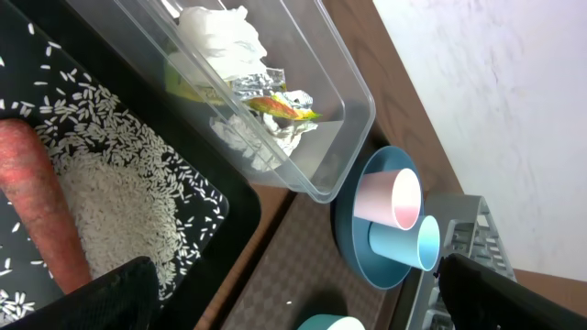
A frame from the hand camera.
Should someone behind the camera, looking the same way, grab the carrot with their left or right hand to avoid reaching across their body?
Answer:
Left.
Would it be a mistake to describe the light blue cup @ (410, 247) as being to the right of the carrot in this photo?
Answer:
No.
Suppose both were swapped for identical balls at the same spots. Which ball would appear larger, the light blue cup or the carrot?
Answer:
The carrot.
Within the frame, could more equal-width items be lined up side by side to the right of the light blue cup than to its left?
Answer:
No.
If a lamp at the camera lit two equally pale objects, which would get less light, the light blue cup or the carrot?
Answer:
The light blue cup.
